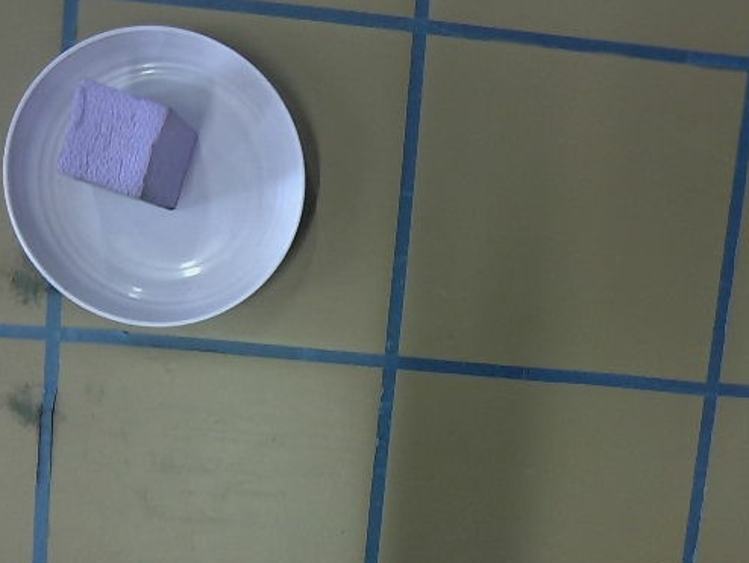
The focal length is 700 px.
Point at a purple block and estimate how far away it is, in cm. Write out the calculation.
Pixel: (129, 144)
Edges: (70, 125), (188, 164)
Size in the image = sqrt((188 - 70)^2 + (164 - 125)^2) = 124 px
Actual size: about 7.7 cm
Distance = focal length * actual size / size in the image = 700 * 7.7 / 124 = 43.5 cm
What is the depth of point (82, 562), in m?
0.508
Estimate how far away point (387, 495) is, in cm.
51.4
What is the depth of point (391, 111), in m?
0.492
